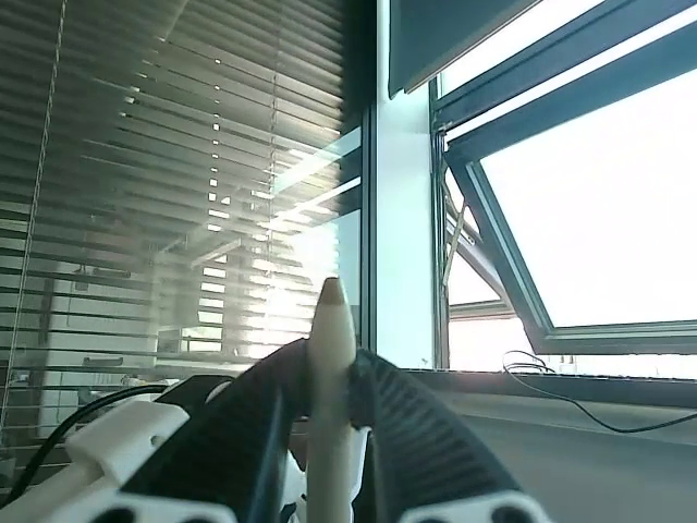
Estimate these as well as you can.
what depth is the spot at (462, 184) at 41.6 in.
what depth is the spot at (384, 151) at 37.3 in.
what depth is the spot at (649, 302) at 34.3 in.
what depth is the spot at (628, 267) at 34.7 in.
what depth is the spot at (329, 359) at 4.7 in.
what depth is the spot at (11, 129) at 24.2 in.
